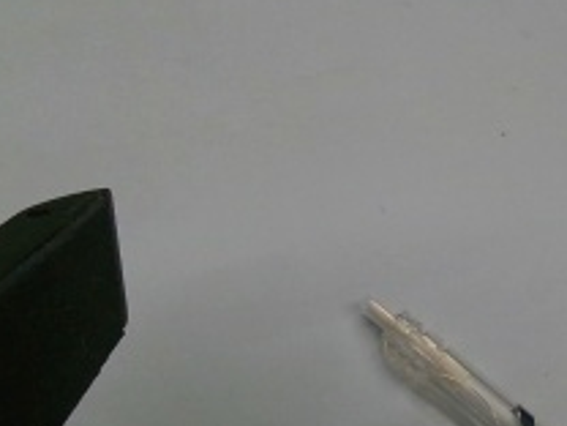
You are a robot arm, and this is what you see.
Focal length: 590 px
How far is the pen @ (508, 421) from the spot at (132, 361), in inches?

4.3 inches.

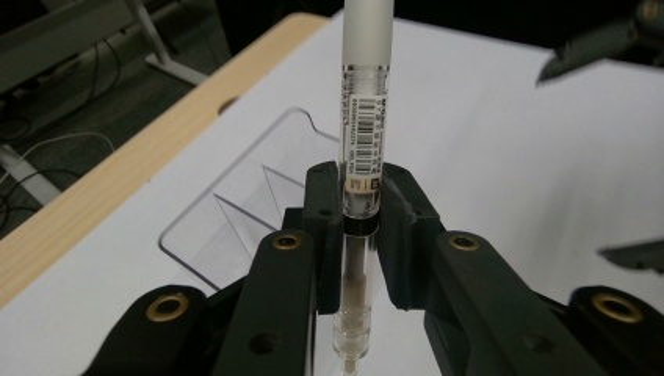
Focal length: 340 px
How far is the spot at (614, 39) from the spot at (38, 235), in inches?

19.2 inches.

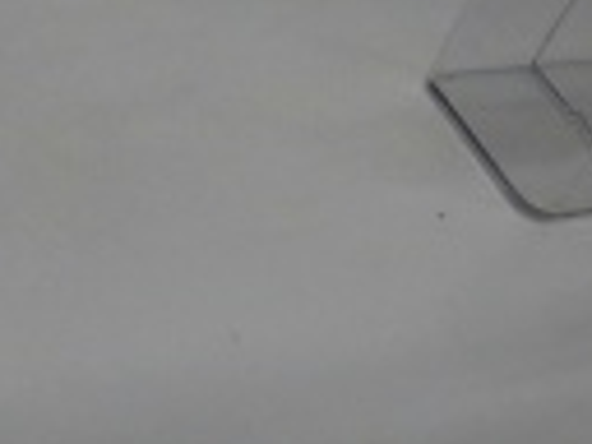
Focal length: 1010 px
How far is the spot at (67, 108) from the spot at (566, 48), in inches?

4.9 inches.

